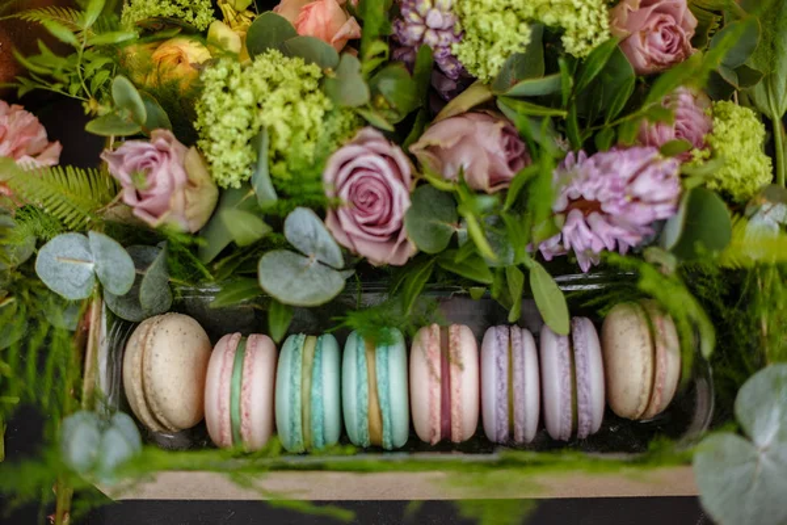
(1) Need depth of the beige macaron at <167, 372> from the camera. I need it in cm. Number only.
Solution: 41.0
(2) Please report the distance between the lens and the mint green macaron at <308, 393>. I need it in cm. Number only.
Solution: 41.2
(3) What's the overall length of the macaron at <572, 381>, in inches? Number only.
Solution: 1.8
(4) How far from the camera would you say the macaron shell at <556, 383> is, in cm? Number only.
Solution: 40.8
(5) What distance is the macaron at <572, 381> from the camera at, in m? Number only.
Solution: 0.410
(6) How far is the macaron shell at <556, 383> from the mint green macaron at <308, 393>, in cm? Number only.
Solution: 9.5
